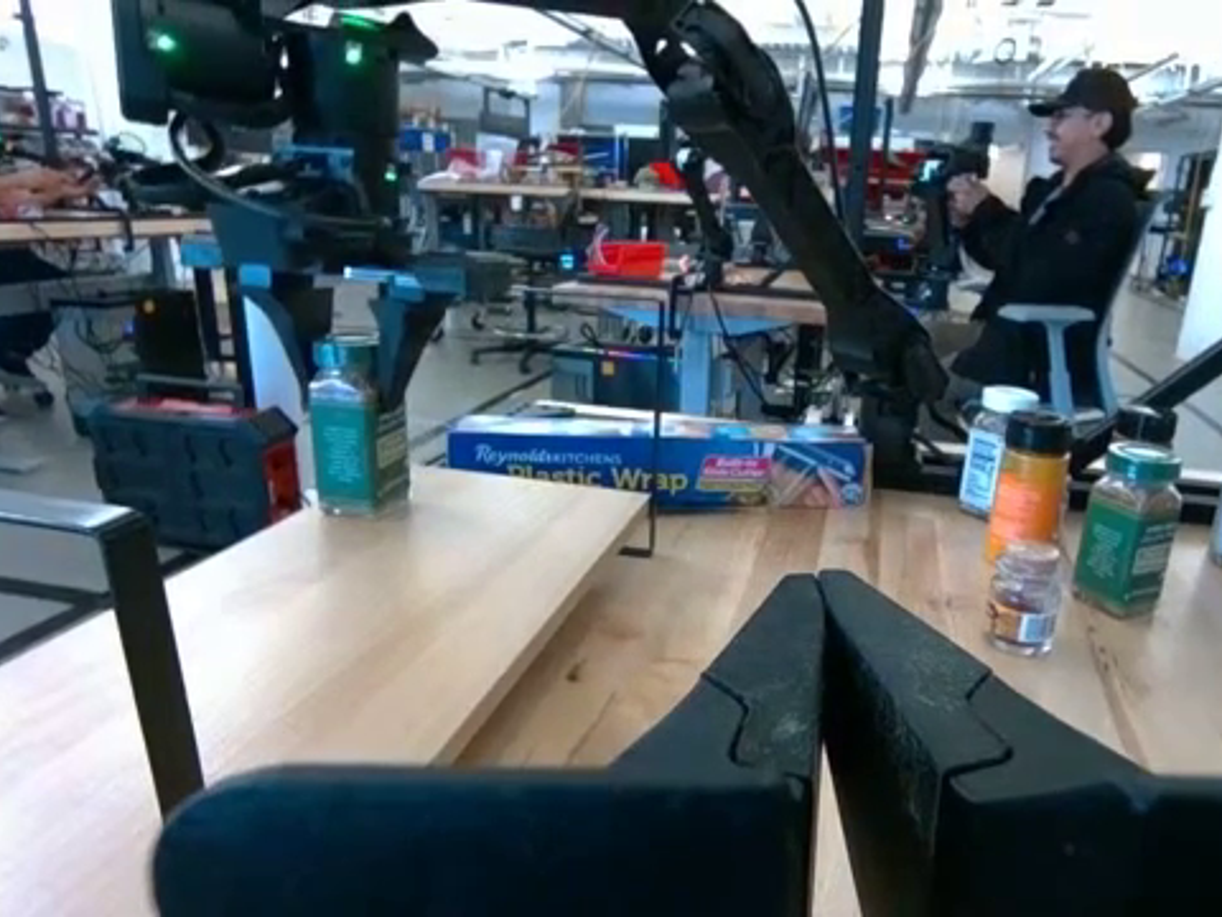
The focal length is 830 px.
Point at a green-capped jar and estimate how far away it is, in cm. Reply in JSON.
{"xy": [1134, 505], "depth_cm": 52.6}
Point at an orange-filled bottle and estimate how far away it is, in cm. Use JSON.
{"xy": [1032, 482], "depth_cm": 58.0}
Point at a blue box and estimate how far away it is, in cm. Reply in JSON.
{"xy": [734, 462], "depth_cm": 68.2}
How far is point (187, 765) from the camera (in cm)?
19.3
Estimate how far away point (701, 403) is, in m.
2.451
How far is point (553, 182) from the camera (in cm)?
380.0
